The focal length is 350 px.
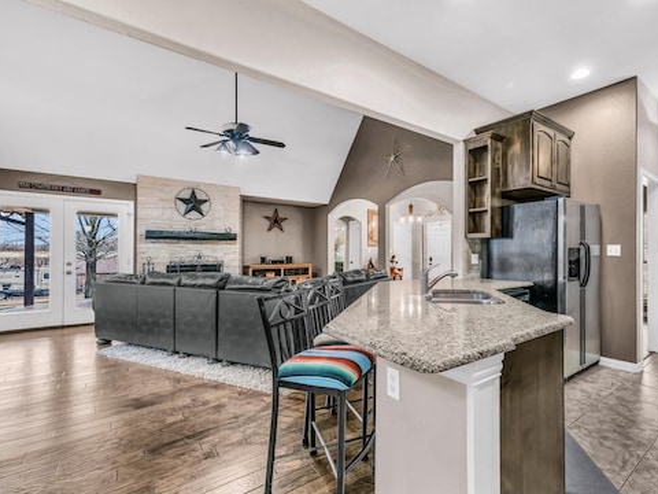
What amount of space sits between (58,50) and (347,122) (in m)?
4.46

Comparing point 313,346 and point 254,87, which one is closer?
point 313,346

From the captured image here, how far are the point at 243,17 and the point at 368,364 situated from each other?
2.20 metres

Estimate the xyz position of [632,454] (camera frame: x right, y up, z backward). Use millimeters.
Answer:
(1823, -1245, -1881)

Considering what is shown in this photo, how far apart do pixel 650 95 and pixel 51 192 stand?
8.52 m

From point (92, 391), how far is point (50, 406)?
30cm

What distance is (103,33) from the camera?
4.45 m

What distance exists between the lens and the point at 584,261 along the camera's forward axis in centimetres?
308

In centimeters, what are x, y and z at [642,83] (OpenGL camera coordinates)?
(317, 166, -316)

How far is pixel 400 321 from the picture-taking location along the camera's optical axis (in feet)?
4.64

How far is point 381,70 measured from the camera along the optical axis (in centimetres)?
292

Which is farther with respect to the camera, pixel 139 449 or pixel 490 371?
pixel 139 449

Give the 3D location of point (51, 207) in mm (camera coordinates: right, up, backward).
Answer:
(-4487, 643, -6351)

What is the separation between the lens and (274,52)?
2.35 meters

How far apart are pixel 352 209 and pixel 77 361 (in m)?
6.00

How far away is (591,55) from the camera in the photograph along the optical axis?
9.23ft

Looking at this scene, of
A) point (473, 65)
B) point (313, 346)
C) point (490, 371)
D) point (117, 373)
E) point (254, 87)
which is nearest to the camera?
point (490, 371)

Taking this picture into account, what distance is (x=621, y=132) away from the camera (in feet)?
10.4

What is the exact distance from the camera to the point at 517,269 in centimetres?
334

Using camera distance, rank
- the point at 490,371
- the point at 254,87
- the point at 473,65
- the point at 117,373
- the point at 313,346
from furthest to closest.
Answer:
the point at 254,87 → the point at 117,373 → the point at 473,65 → the point at 313,346 → the point at 490,371

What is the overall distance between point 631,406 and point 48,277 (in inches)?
312

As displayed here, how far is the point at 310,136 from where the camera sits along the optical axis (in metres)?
7.07

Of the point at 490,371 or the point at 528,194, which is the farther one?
the point at 528,194
